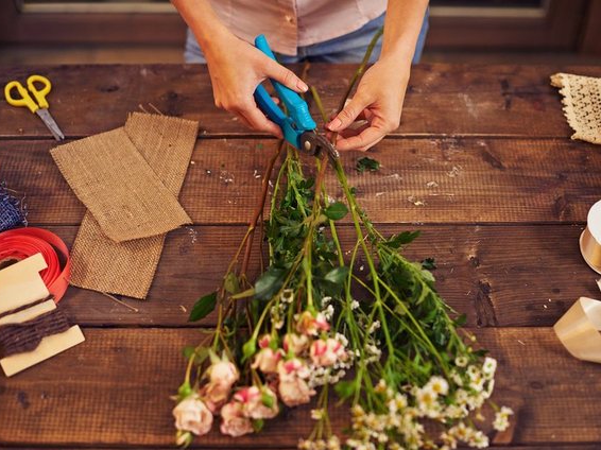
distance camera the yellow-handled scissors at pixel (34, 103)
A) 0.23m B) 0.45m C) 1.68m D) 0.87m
C
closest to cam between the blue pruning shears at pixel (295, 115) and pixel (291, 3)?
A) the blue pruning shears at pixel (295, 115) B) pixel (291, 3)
A
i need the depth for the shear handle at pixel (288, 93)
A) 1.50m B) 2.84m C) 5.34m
A
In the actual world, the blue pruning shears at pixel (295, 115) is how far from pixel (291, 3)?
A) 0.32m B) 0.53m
A
